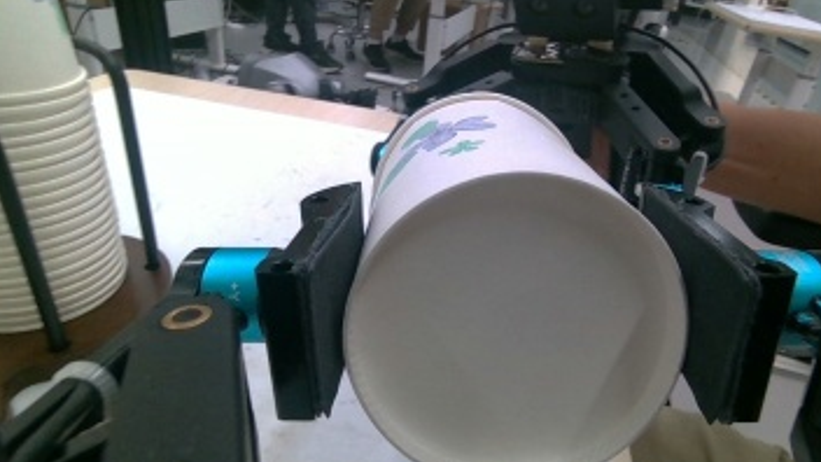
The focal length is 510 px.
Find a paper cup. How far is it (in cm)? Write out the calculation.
Position in the image: (514, 316)
Opposite edges: (376, 421), (613, 190)
Apparent size = √((613 − 376)² + (421 − 190)²) = 331 px
True size ≈ 5.4 cm
Distance = focal length × true size ÷ apparent size = 510 × 5.4 ÷ 331 = 8.3 cm
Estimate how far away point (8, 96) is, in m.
0.191
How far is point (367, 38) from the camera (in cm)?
311.6
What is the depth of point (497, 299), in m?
0.081
